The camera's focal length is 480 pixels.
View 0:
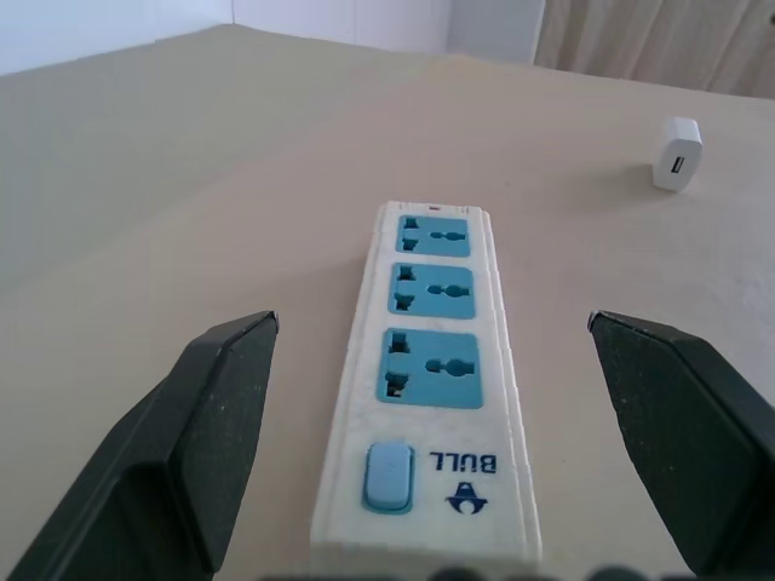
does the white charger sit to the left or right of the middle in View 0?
Right
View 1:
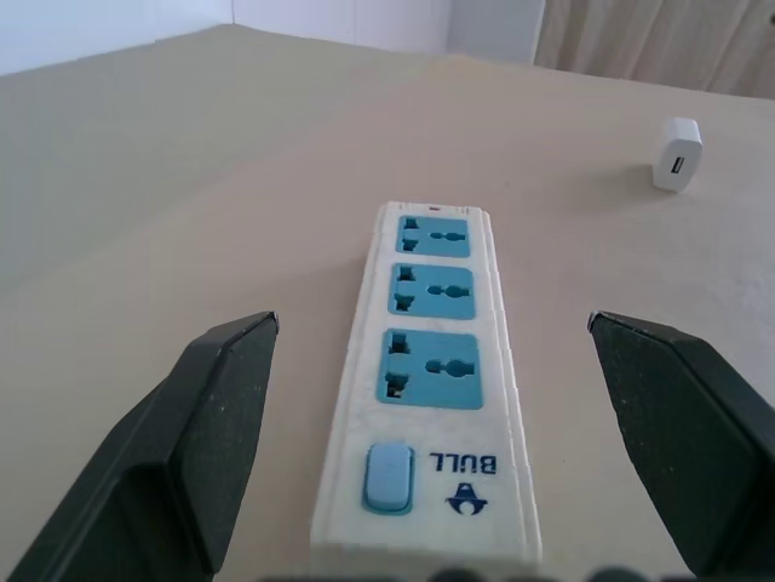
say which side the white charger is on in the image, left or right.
Right
